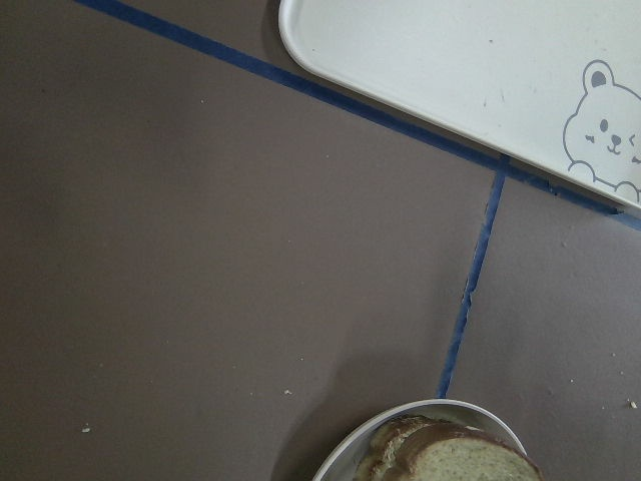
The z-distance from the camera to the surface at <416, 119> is 13.5 inches.
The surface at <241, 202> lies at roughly 12.1 inches from the camera.
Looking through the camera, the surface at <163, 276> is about 11.6 inches away.
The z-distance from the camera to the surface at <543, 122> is 14.9 inches.
